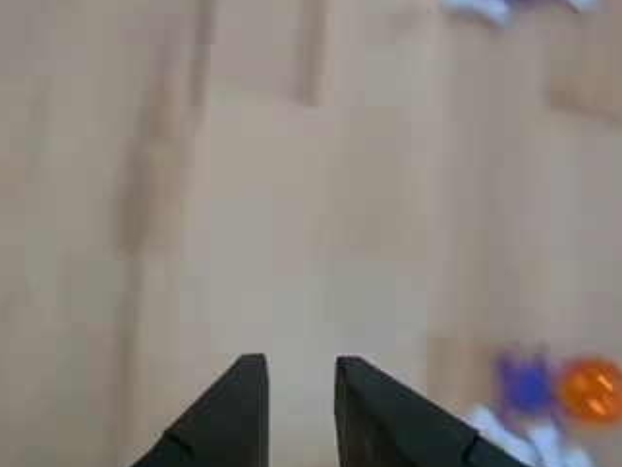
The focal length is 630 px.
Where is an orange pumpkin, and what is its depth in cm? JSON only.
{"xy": [595, 384], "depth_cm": 21.5}
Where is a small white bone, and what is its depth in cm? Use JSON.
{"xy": [466, 0], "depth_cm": 24.4}
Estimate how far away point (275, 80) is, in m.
0.232
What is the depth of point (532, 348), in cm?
21.9
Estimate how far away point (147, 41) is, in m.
0.231
